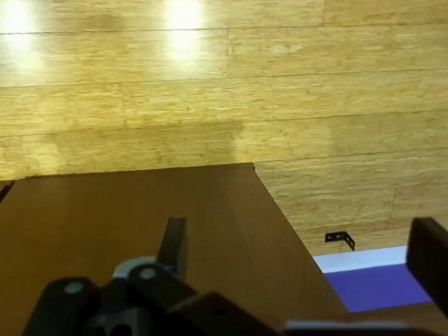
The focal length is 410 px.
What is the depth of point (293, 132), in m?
1.380
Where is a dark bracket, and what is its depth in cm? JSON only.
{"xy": [337, 236], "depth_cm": 161.3}
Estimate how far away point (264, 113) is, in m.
1.332
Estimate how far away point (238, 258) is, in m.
0.858
